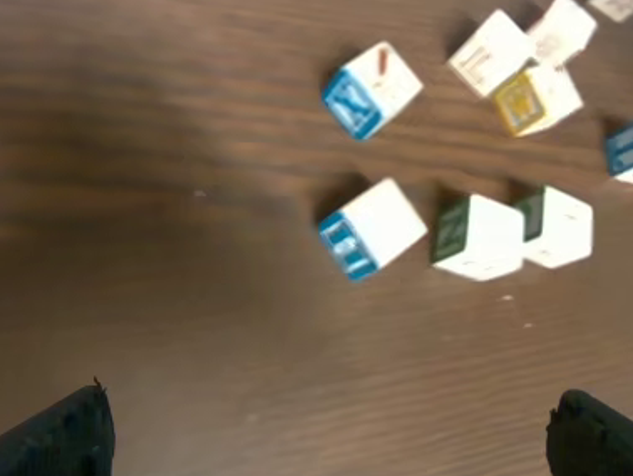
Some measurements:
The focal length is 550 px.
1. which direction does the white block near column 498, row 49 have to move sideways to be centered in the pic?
left
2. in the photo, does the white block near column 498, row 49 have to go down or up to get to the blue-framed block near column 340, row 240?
down
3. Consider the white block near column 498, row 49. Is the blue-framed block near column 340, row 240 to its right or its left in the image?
left
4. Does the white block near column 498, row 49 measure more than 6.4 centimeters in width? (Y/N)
N.
